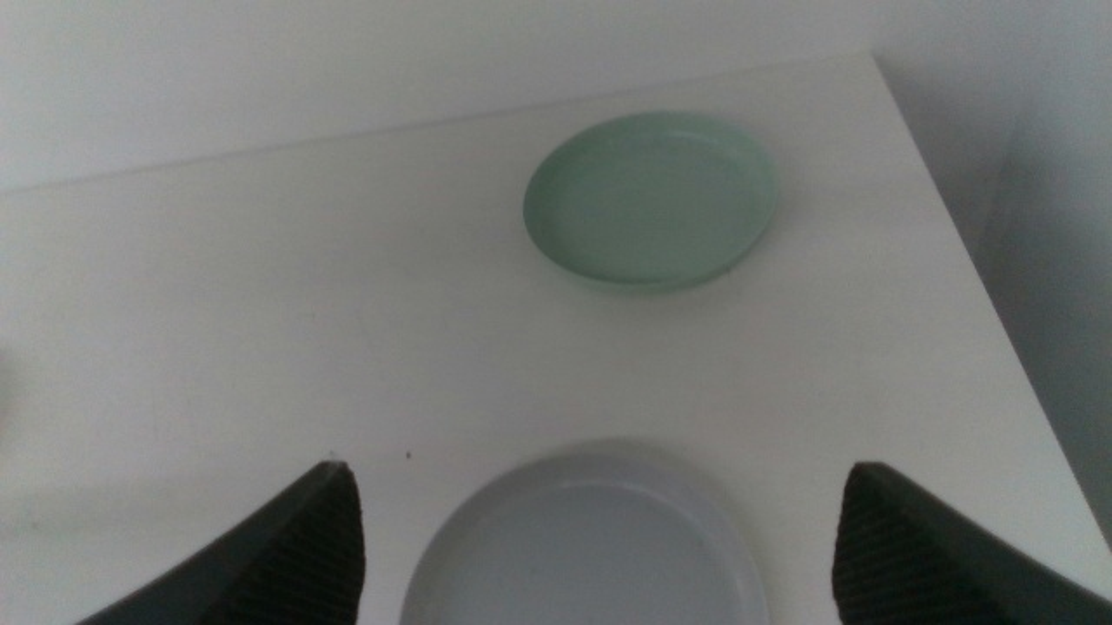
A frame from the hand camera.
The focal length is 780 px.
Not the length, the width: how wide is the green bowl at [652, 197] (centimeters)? ~18.5 cm
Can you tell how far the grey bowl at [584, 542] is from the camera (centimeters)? ~41.9 cm
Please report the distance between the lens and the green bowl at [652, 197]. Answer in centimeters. ~59.4 cm
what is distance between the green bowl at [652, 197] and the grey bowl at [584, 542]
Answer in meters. ~0.281 m
